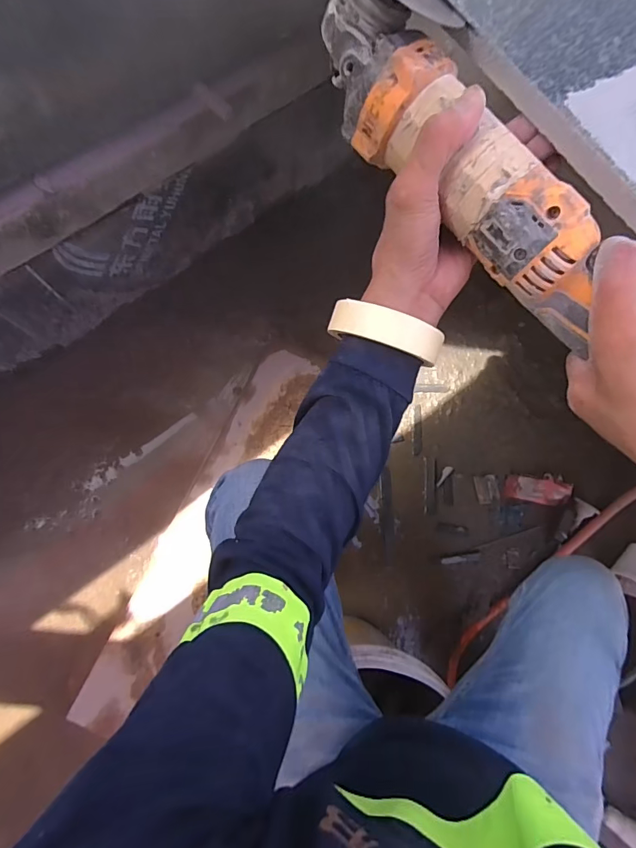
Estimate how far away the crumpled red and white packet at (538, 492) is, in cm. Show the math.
Opposite edges: (504, 483), (572, 494)
Actual size: about 15.3 cm
Apparent size = sqrt((572 - 504)^2 + (494 - 483)^2) = 69 px
Focal length: about 430 px
Distance = focal length * actual size / apparent size = 430 * 15.3 / 69 = 95.3 cm
